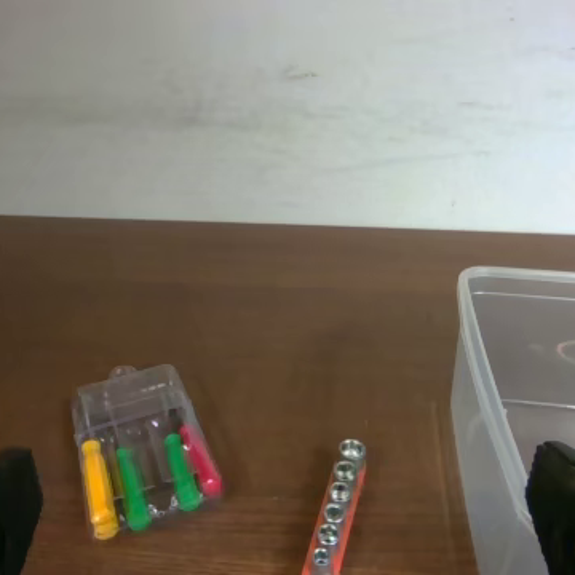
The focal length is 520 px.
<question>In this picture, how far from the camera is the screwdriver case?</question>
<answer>11.9in</answer>
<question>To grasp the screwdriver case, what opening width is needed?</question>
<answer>2.8in</answer>
